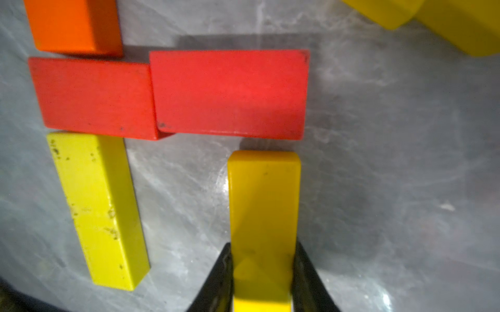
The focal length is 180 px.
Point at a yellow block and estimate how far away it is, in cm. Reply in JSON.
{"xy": [91, 161], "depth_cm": 8.5}
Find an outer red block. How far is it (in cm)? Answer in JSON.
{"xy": [221, 92], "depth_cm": 6.6}
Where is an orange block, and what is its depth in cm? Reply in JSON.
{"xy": [73, 26], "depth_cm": 6.9}
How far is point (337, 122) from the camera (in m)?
0.08
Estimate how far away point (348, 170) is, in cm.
8.0
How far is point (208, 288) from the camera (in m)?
0.07
